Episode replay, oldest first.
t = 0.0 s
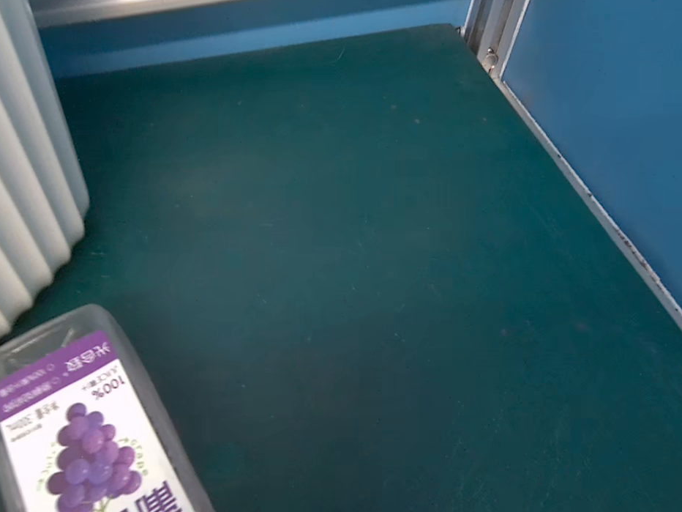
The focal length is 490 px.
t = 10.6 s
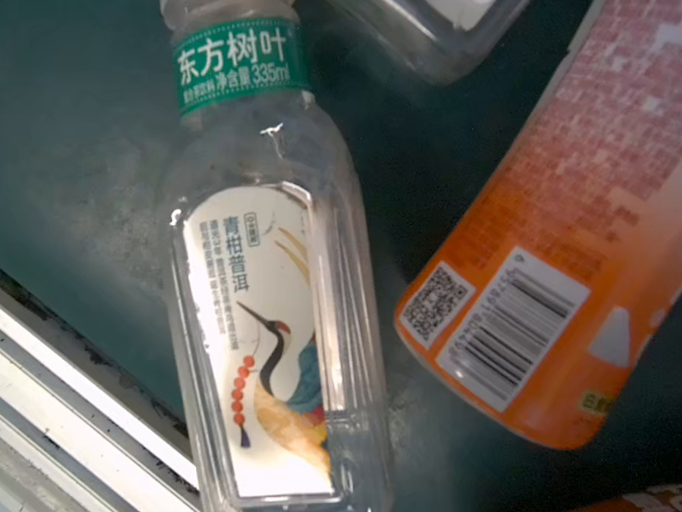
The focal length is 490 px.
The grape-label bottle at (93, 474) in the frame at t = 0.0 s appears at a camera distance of 173 mm.
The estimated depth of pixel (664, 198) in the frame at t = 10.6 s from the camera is 121 mm.
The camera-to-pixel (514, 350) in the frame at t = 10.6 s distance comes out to 127 mm.
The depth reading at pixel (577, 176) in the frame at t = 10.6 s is 127 mm.
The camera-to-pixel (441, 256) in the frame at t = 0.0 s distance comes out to 302 mm.
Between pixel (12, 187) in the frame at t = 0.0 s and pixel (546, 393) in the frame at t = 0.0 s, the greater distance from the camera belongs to pixel (546, 393) in the frame at t = 0.0 s.
